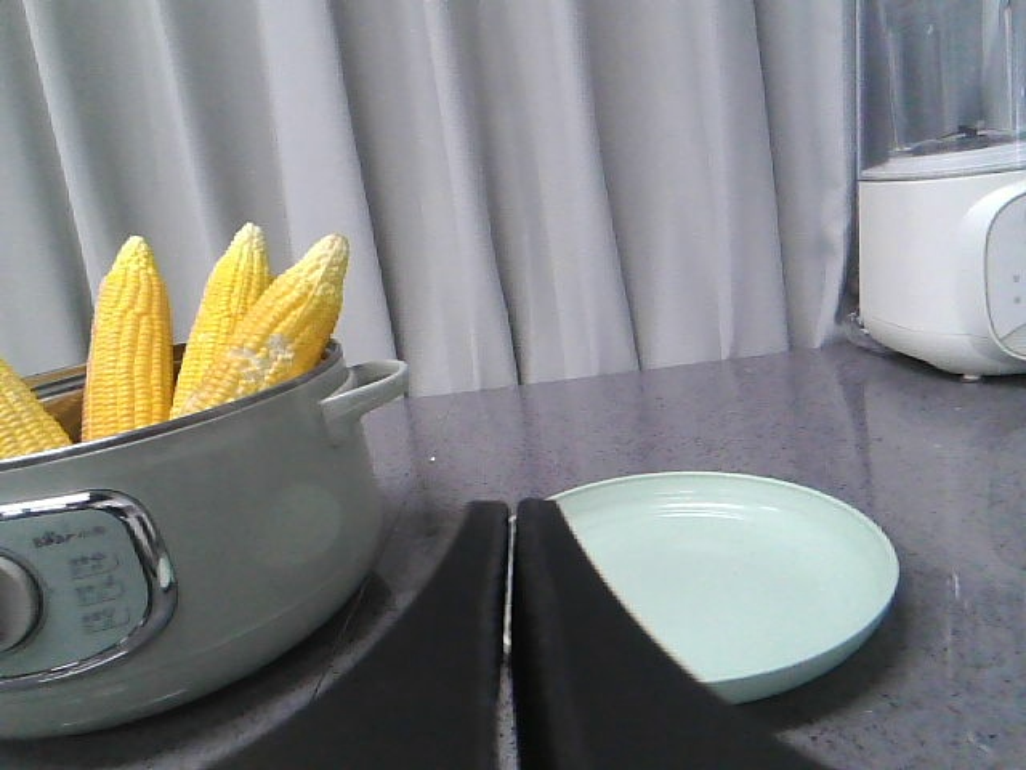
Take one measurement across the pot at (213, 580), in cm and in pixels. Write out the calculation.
Real size ≈ 12.0 cm
Edges: (158, 425), (247, 673)
Size in pixels = √((247 - 158)² + (673 - 425)²) = 263 px
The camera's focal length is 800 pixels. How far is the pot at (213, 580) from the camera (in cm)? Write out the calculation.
Distance from the camera = focal length · real size / size in pixels = 800 · 12.0 / 263 = 36.5 cm
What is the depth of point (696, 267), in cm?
82.7
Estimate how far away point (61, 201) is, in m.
0.857
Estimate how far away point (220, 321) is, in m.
0.479
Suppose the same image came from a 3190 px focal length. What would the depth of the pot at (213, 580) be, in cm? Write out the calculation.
Distance from the camera = focal length · real size / size in pixels = 3190 · 12.0 / 263 = 145.6 cm
